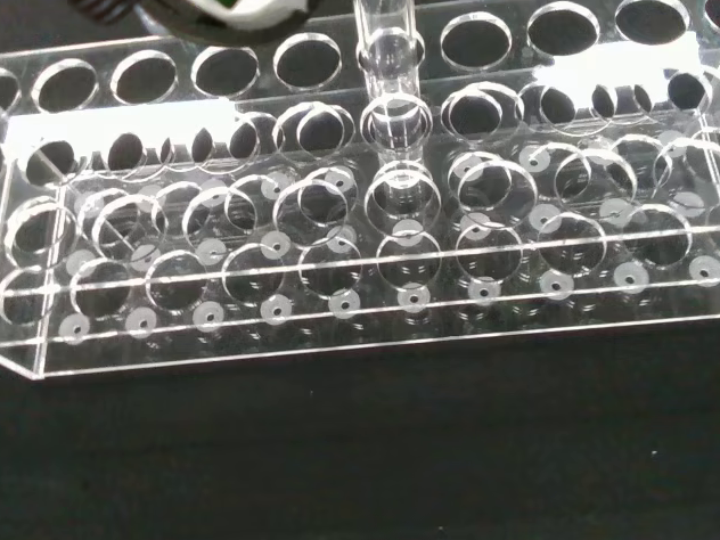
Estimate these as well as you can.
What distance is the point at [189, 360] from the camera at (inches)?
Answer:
Roughly 9.5 in.
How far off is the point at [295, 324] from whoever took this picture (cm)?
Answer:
24.1 cm from the camera.
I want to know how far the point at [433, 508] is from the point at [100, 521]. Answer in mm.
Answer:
Approximately 106 mm.
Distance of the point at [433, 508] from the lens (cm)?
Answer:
That's 21.4 cm.
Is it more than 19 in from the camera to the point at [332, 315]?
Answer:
No.
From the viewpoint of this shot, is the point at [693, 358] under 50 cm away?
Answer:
Yes.
